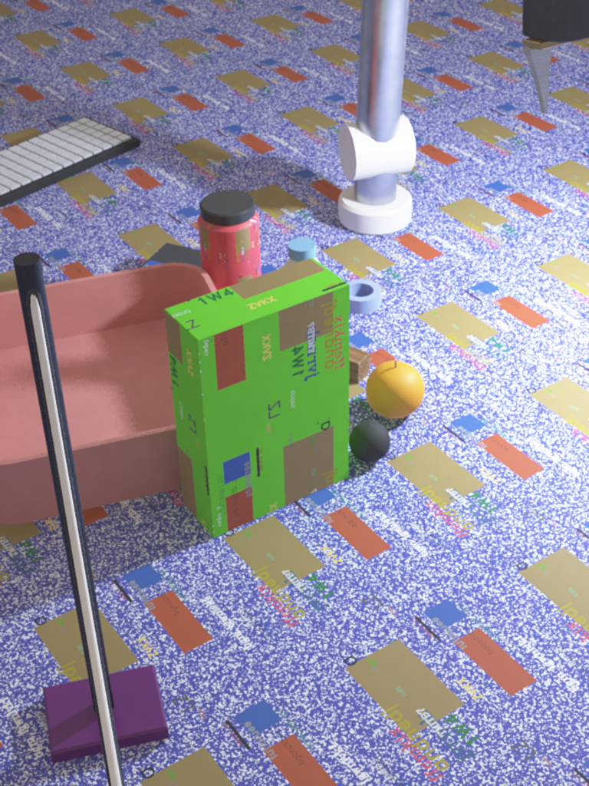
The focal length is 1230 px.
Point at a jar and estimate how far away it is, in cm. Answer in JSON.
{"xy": [229, 237], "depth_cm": 140.3}
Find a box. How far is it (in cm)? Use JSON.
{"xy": [261, 393], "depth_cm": 111.9}
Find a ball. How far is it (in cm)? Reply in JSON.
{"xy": [370, 441], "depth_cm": 124.0}
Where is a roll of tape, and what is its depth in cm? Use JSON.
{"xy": [368, 298], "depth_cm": 148.8}
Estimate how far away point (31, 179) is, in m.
1.773
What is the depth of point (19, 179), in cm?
177.2
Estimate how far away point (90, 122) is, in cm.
192.6
